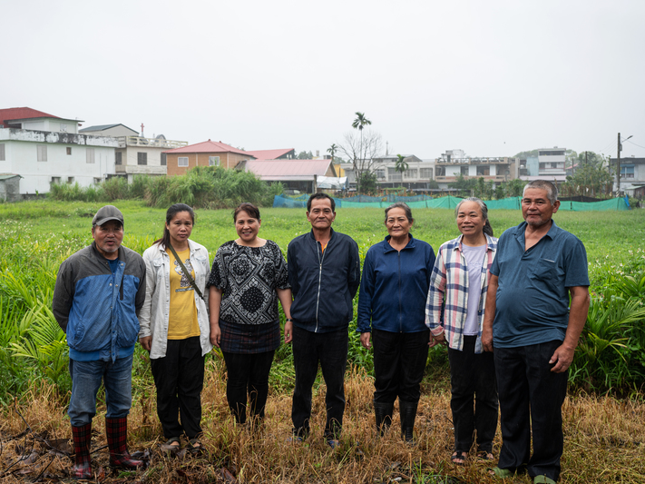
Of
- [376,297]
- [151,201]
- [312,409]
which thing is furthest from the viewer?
[151,201]

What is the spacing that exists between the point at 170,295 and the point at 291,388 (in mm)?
2377

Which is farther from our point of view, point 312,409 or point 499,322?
point 312,409

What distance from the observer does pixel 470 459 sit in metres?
3.56

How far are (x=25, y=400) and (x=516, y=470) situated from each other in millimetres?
4463

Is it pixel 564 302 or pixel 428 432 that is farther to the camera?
pixel 428 432

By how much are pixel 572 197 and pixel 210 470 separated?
3743 centimetres

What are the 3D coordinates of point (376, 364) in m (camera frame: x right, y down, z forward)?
(0.43, 0.98, 3.89)

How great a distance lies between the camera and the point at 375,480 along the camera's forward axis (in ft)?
10.7

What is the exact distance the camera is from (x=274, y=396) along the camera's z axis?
5.19 m

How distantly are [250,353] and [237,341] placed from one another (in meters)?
0.14

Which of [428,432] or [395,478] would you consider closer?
[395,478]

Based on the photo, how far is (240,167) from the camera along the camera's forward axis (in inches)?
1801

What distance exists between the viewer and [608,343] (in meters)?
4.93

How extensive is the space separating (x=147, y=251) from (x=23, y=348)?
2624 millimetres

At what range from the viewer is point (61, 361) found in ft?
16.3

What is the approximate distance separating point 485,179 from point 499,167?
12.0ft

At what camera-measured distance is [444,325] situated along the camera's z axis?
3.70 metres

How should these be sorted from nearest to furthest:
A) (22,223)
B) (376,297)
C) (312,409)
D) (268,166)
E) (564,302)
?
(564,302) → (376,297) → (312,409) → (22,223) → (268,166)

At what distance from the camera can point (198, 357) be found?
12.3 ft

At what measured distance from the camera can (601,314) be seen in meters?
5.14

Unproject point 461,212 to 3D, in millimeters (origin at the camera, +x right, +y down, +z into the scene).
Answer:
(1046, -219, 3694)

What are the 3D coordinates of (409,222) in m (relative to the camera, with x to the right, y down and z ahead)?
(0.69, -0.15, 3.85)
